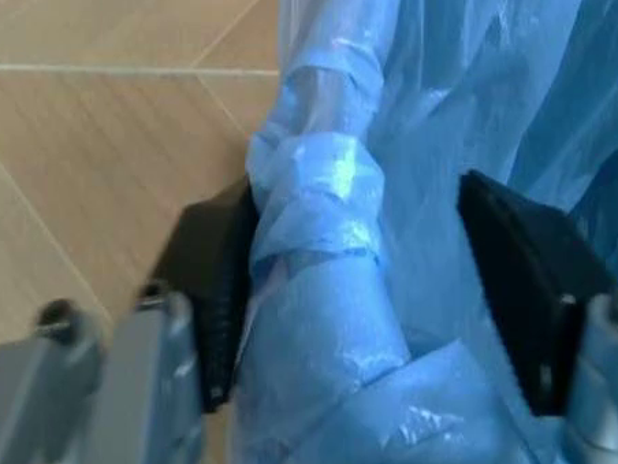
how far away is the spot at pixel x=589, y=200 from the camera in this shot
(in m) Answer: It's roughly 0.235 m from the lens.
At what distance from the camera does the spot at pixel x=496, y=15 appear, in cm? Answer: Looks like 16.1 cm.
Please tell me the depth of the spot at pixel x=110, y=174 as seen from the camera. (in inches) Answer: I'd say 13.4 in.
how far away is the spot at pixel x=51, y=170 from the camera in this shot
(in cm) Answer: It's 33.5 cm away.
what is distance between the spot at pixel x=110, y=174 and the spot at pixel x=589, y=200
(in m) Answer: 0.323 m or so.
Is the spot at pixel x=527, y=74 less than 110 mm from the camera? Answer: no
